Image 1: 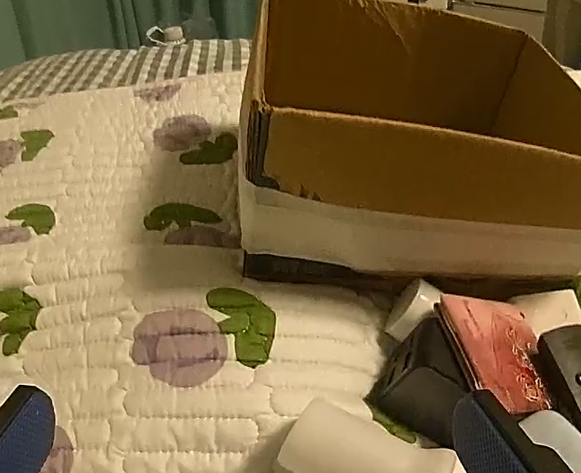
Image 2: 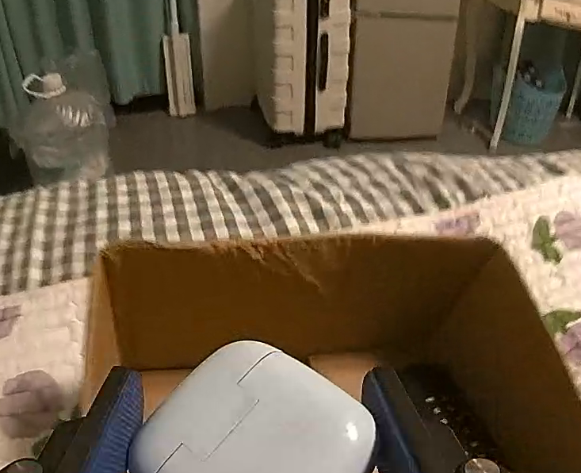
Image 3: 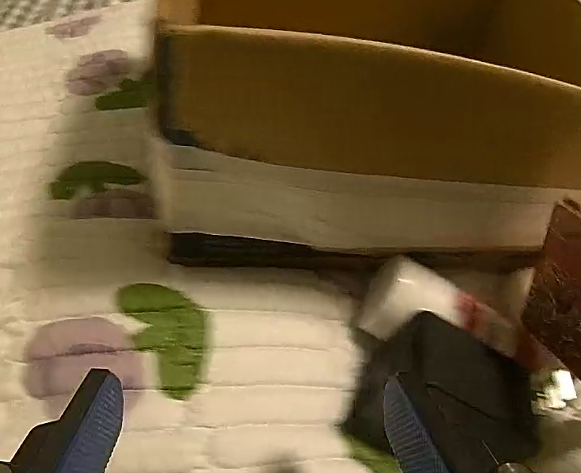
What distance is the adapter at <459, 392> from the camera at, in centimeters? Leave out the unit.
14.7
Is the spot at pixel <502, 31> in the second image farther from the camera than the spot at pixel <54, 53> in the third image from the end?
yes
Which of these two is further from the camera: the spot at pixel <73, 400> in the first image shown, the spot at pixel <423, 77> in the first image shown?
spot at pixel <423, 77> in the first image shown
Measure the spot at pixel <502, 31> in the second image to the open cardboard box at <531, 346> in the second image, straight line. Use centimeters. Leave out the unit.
197.7
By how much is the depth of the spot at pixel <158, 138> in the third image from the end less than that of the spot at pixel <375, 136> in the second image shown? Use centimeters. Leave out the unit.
143.4
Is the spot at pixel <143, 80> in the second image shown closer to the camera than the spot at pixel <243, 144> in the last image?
no
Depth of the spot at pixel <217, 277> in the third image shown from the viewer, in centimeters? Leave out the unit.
18.3
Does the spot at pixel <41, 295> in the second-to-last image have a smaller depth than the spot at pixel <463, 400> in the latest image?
no
